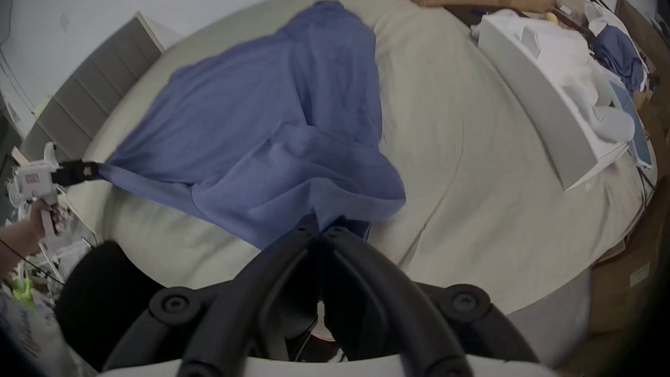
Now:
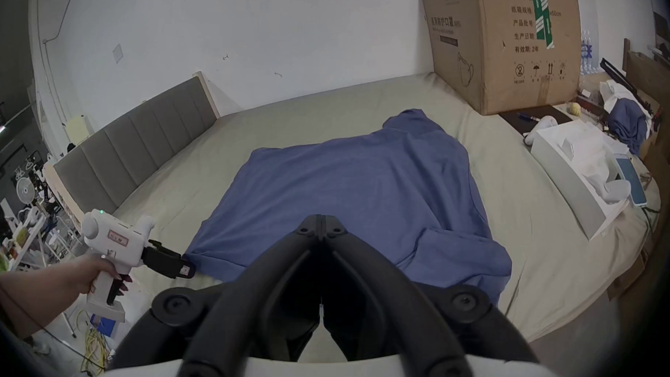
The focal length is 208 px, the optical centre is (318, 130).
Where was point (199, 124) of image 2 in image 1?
[143, 62]
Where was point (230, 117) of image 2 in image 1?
[172, 48]
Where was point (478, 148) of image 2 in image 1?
[399, 35]
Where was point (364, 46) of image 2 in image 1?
out of view
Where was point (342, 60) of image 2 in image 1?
out of view
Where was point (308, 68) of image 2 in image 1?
out of view
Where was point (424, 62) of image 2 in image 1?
out of view
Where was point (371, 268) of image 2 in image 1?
on the gripper
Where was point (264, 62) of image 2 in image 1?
out of view
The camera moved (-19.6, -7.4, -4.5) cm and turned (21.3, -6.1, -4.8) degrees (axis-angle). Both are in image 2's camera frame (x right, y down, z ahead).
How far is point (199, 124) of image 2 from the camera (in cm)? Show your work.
Same point in image 1: (143, 62)
Lens distortion: too large to triangulate
Depth by eye ≈ 126.9 cm
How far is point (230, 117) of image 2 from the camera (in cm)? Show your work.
Same point in image 1: (172, 48)
Lens distortion: too large to triangulate
Depth by eye ≈ 135.4 cm
